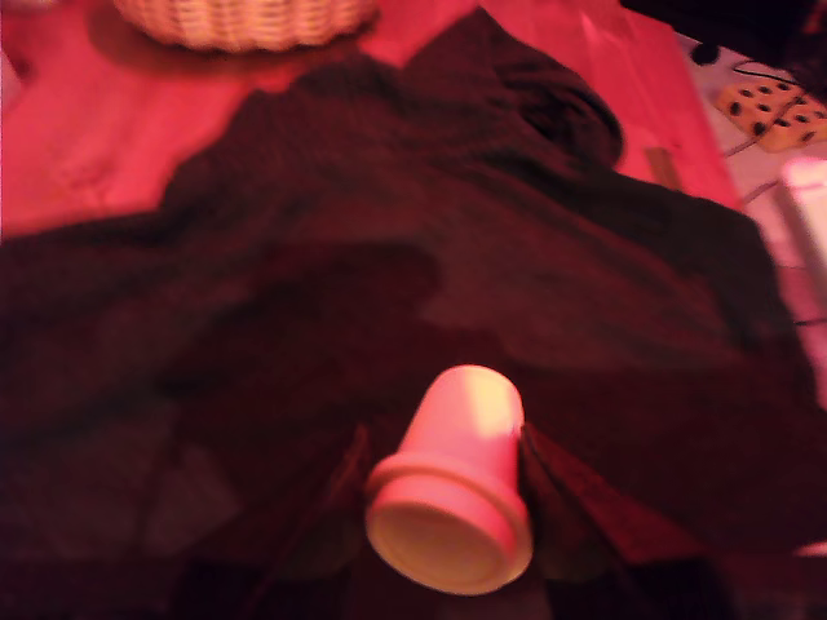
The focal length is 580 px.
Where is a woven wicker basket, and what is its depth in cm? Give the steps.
Position in the image: (199, 25)
Opposite edges: (137, 25), (358, 25)
Size in pixels = 358 - 137 = 221 px
Physical size ≈ 16.2 cm
Depth = focal length * physical size / size in pixels = 580 * 16.2 / 221 = 42.5 cm
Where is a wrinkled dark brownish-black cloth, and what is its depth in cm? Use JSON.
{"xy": [385, 226], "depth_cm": 30.4}
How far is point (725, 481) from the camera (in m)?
0.269
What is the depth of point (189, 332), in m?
0.265
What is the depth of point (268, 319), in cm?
27.9
